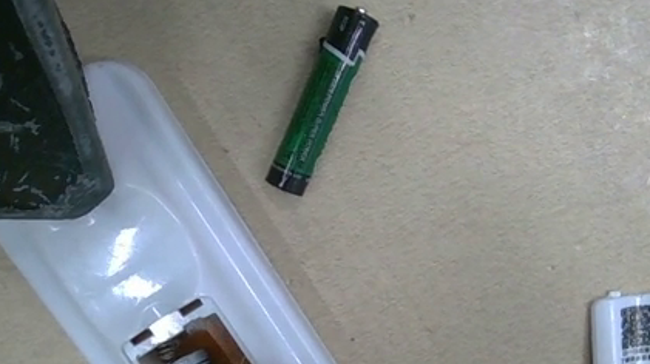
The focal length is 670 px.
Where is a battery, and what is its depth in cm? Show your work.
Pixel: (343, 47)
Opposite edges: (280, 189), (360, 8)
Span in the image = √((360 − 280)² + (189 − 8)²) = 198 px
Real span ≈ 4.3 cm
Depth = focal length × real span ÷ span in the image = 670 × 4.3 ÷ 198 = 14.6 cm
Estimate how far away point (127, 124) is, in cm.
14.1
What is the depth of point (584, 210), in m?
0.163
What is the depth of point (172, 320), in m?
0.149
